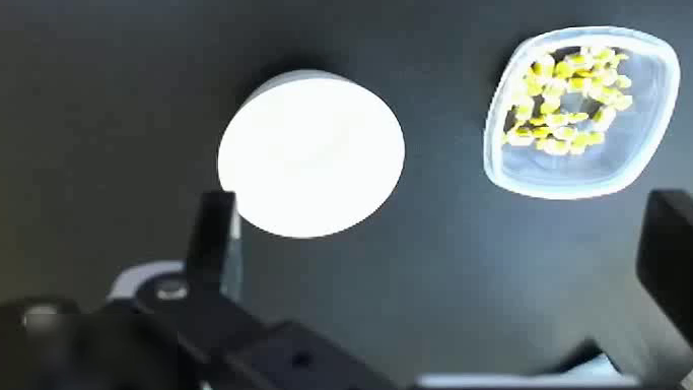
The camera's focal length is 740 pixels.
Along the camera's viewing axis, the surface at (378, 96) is 70.8 centimeters out.
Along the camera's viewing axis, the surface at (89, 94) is 65.0 centimeters out.
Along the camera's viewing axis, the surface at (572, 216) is 84.2 centimeters out.
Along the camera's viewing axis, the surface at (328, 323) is 85.8 centimeters out.
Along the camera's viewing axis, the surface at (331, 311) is 84.9 centimeters out.
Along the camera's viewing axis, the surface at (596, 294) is 91.7 centimeters out.
